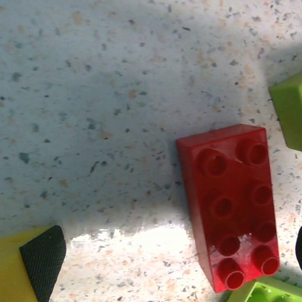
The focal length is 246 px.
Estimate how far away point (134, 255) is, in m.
0.11
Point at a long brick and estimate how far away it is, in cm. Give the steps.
Location: (231, 205)
Edges: (191, 216), (273, 200)
Span in the image = sqrt((273 - 191)^2 + (216 - 200)^2) = 84 px
Physical span: about 3.4 cm
Depth = focal length * physical span / span in the image = 246 * 3.4 / 84 = 10.0 cm
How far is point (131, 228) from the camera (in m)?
0.11
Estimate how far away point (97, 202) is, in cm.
10.0
